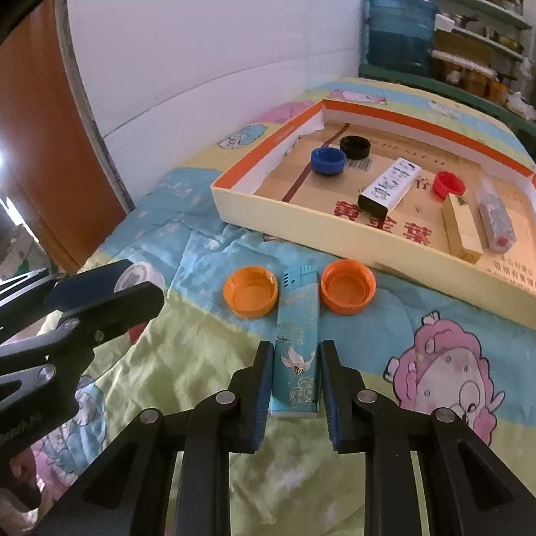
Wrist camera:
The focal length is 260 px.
Which side, right or left, should the arm veer to avoid clipping the red cap located at <450, 184>?
[a] left [b] right
Answer:
[a] left
Scanning the photo from right to left, which object comes up first: the teal lighter or the red cap located at <450, 184>?
[a] the red cap [b] the teal lighter
Answer:
[a] the red cap
Which direction should the blue cap located at <327, 161> be pushed, away from the camera or toward the camera, so it ends up the same distance from the lens as the teal lighter?
[a] away from the camera [b] toward the camera
Answer:
[b] toward the camera
If the true camera distance of the black cap located at <356, 147> were mistakenly recorded as the distance of the teal lighter, would the recorded value for the teal lighter be too low or too high?
[a] too low [b] too high
Answer:
[b] too high
